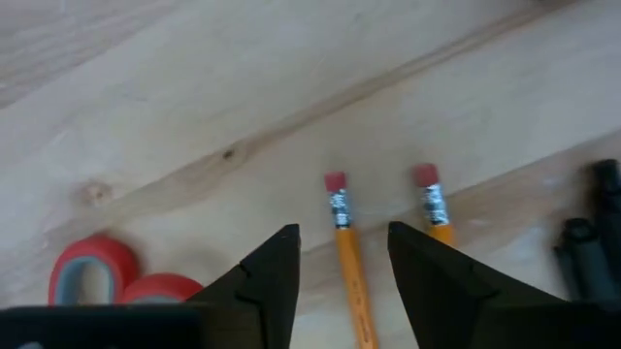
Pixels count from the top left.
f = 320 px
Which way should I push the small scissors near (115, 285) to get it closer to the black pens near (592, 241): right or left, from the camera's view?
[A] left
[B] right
B
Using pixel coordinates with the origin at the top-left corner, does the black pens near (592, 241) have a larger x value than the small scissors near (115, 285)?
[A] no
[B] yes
B
